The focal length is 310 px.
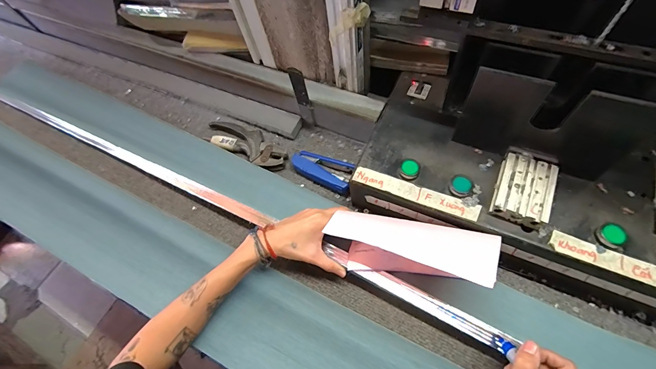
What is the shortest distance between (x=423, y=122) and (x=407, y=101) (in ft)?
0.169

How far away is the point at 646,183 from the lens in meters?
0.389

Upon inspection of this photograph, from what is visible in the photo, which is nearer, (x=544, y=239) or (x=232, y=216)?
(x=544, y=239)

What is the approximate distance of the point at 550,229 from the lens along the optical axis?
37.0 cm

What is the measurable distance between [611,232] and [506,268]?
0.127 m

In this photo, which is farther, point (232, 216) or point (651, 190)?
point (232, 216)

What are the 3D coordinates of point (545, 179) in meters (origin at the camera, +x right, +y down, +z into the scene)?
(0.261, -0.005, 0.373)

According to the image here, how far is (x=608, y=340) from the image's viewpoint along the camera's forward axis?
0.379m

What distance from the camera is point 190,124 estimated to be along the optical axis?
2.089 ft

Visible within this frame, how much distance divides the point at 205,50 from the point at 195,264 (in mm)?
410

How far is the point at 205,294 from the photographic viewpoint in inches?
15.64

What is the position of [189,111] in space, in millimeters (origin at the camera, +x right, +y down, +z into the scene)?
(-287, -152, 651)

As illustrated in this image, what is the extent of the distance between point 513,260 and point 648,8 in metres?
0.318

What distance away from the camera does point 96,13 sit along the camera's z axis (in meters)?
0.718

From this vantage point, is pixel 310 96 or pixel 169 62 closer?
pixel 310 96

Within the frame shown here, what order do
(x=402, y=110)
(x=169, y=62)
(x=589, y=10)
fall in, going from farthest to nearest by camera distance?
1. (x=169, y=62)
2. (x=402, y=110)
3. (x=589, y=10)

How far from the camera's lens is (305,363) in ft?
1.280

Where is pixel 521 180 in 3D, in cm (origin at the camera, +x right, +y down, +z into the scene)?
(23.5, -0.5, 37.7)

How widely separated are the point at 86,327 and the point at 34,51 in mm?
1366

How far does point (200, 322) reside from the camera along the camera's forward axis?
1.313 ft

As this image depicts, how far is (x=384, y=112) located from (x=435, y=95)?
0.089m

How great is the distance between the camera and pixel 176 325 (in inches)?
15.13

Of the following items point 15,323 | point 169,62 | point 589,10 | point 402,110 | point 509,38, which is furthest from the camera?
point 15,323
